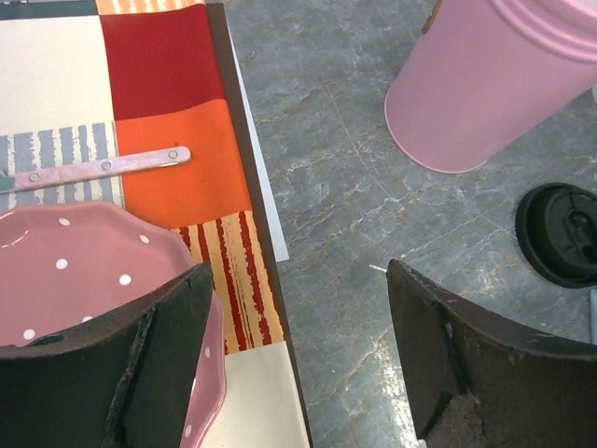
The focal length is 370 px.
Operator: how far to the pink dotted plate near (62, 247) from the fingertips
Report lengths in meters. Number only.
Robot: 0.176
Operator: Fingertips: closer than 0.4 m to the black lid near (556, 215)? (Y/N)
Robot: Y.
